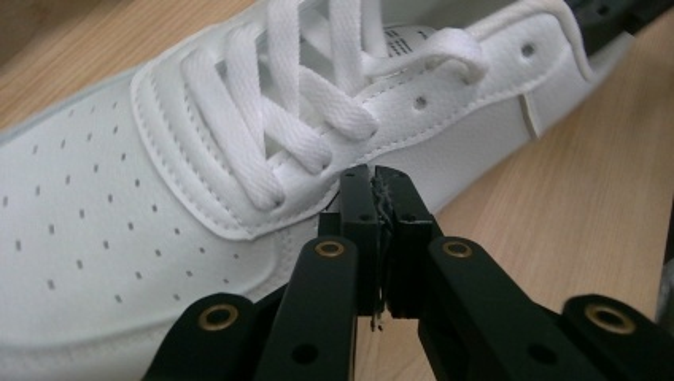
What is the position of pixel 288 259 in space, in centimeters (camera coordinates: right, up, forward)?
(-1.7, -2.3, 11.7)

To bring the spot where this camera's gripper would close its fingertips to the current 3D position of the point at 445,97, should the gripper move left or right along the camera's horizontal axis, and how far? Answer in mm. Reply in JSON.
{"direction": "right", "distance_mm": 26}

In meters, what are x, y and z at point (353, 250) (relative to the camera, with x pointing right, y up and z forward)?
(0.003, -0.012, 0.073)

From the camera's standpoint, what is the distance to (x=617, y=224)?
0.208 meters

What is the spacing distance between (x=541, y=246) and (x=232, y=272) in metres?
0.165

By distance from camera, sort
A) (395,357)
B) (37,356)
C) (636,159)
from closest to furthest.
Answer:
1. (37,356)
2. (395,357)
3. (636,159)

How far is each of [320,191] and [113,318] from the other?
0.075 meters

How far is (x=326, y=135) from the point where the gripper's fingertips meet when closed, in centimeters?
2.4

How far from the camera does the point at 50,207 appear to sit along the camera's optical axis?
11.4cm

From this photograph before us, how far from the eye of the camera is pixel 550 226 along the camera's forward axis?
195mm

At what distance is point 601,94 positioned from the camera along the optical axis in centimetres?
24.3

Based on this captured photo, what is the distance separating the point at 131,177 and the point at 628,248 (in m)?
0.264

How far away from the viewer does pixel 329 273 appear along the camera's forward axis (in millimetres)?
66

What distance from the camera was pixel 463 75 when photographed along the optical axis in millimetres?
108

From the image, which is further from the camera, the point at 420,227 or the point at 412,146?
the point at 412,146

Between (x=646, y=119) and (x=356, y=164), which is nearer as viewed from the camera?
(x=356, y=164)

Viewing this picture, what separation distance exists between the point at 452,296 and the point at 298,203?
0.058 metres

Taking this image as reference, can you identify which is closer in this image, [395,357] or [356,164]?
[356,164]

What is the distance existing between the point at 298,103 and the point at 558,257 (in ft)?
0.566

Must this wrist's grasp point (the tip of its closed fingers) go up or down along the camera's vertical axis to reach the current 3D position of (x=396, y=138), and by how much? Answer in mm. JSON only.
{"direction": "up", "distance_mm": 19}

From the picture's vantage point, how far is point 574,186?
209 mm

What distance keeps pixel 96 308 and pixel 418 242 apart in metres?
0.099

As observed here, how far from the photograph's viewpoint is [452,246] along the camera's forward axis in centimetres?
7.5

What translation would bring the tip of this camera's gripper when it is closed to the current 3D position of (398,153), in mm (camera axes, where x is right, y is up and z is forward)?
(11, 15, 7)

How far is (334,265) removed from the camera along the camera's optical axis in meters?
0.068

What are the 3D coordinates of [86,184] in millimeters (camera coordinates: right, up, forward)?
(-84, 2, 115)

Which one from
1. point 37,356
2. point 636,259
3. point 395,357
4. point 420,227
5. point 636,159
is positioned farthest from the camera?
point 636,159
